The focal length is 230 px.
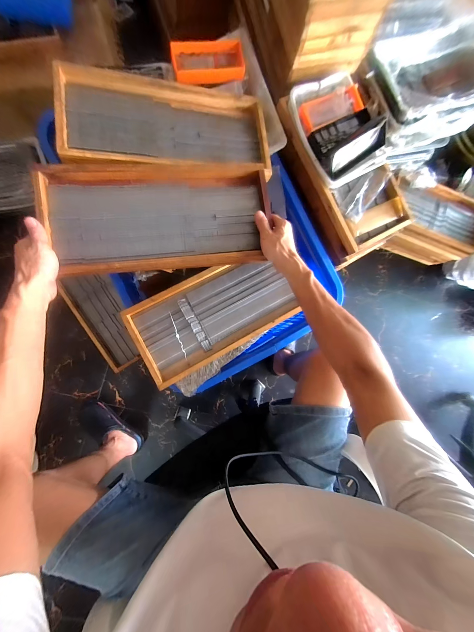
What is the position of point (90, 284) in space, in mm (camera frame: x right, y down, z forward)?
(-486, -103, 745)

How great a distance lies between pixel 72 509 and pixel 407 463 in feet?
1.88

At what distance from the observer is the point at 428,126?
69.4 centimetres

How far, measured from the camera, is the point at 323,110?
0.56 metres

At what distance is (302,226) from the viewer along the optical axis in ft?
2.11

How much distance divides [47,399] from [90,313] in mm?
419

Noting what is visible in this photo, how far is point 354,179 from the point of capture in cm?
61.9

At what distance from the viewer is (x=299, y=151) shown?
1.968 ft

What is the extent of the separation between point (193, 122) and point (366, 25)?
0.45m

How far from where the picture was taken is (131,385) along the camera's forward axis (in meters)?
0.93

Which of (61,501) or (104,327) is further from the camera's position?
(104,327)

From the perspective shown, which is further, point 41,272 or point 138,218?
point 138,218

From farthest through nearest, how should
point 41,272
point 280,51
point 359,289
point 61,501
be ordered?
point 359,289, point 280,51, point 61,501, point 41,272

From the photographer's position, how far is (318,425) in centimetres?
45.9

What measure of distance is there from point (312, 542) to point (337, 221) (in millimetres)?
626

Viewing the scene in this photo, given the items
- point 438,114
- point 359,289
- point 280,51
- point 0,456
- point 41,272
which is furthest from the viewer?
point 359,289

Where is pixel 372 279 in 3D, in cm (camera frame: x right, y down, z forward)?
(66.5, -18.0, 110.5)

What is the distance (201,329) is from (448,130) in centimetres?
104.4

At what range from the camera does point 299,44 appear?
0.50 meters

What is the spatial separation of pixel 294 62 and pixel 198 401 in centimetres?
110.4

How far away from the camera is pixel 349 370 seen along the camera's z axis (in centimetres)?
34.3

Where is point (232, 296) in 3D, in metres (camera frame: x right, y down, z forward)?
(-0.012, -0.050, 0.567)

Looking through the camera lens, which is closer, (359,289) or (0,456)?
(0,456)
